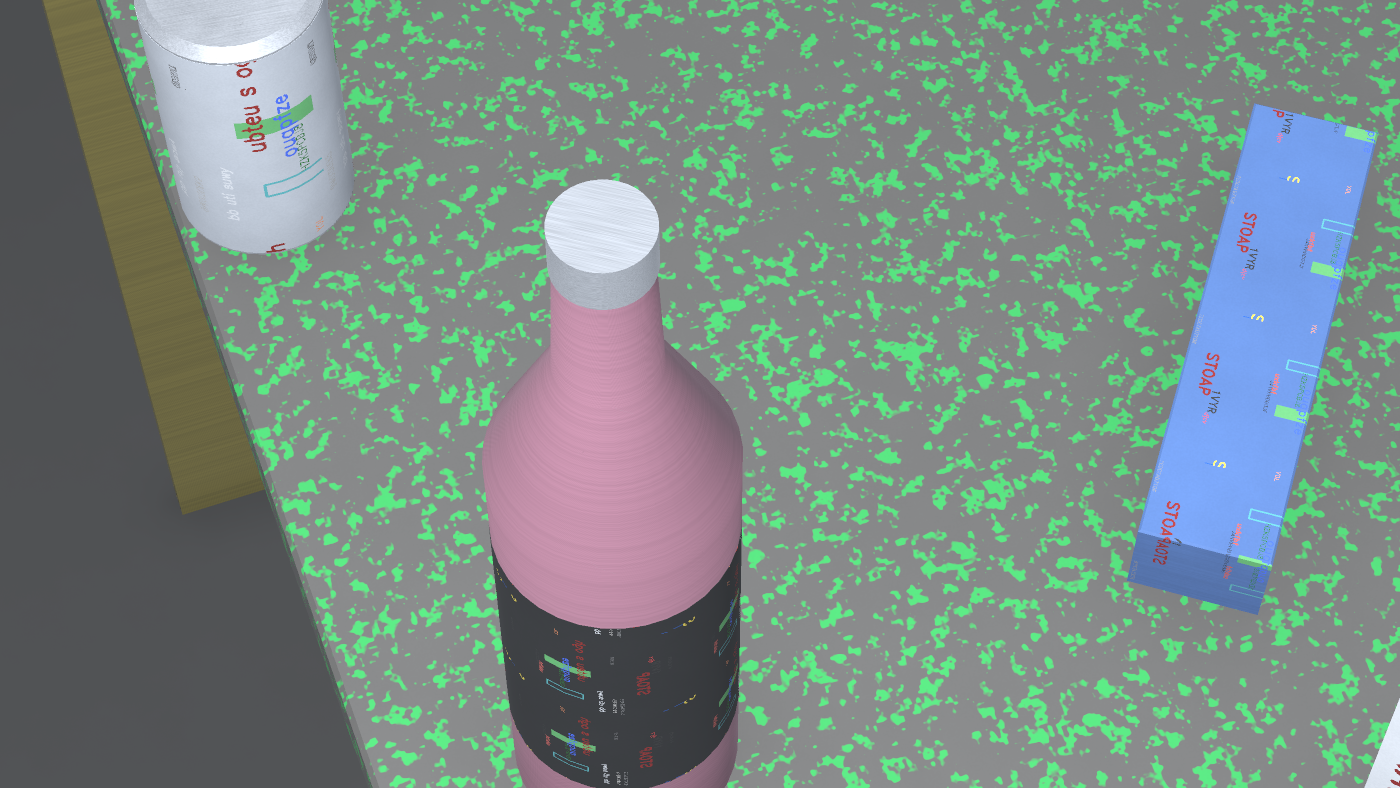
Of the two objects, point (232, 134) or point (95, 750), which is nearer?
point (232, 134)

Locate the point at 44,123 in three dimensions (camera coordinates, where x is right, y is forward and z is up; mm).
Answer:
(-456, 2256, 188)

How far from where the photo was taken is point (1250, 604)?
112.0 centimetres

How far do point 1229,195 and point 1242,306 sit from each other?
0.05 m

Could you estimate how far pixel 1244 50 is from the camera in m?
1.26

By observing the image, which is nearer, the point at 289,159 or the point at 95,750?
the point at 289,159

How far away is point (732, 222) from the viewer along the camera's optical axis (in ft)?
3.99

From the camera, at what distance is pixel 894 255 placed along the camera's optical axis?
1.21 metres

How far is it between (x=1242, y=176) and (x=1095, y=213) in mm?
62

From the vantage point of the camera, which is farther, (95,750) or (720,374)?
(95,750)

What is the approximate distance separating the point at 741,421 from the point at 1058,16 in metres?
0.22

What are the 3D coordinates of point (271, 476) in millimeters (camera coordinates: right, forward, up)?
(-153, 1156, -29)

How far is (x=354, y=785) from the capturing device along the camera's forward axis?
1984 mm

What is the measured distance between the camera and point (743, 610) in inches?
44.37

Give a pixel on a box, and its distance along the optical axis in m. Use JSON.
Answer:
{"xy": [1253, 361], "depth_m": 1.139}

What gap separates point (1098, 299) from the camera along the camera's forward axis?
1196 mm

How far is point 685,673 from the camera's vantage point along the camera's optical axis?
0.99m

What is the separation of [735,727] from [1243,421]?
21.0 centimetres
